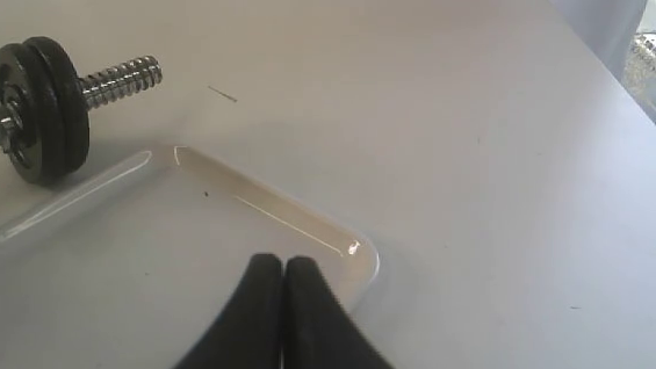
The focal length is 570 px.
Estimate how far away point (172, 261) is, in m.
0.359
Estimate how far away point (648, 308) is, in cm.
32.9
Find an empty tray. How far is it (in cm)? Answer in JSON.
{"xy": [146, 270], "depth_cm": 35.4}
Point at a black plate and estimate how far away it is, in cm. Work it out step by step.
Pixel: (73, 118)
Endpoints: (43, 37), (84, 159)
Size in the image = √((84 − 43)² + (159 − 37)²) = 129 px
Physical size ≈ 8.7 cm
Distance = focal length × physical size ÷ size in the image = 570 × 8.7 ÷ 129 = 38.4 cm
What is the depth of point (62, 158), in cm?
39.1
